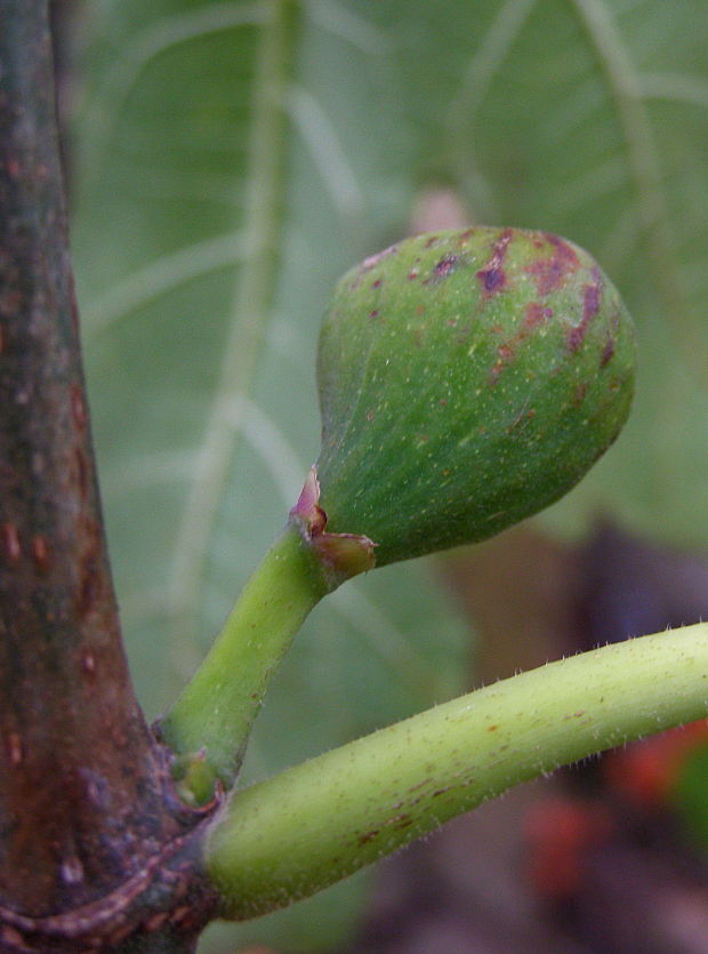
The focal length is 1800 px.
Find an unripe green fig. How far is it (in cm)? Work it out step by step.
Position in the image: (465, 386)
Edges: (328, 532), (588, 256)
Apparent span = sqrt((588 - 328)**2 + (532 - 256)**2) = 379 px
Actual span ~ 2.4 cm
Distance from the camera = focal length * actual span / apparent span = 1800 * 2.4 / 379 = 11.4 cm
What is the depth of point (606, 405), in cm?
11.6
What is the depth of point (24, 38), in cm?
9.7
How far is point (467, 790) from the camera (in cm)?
10.4
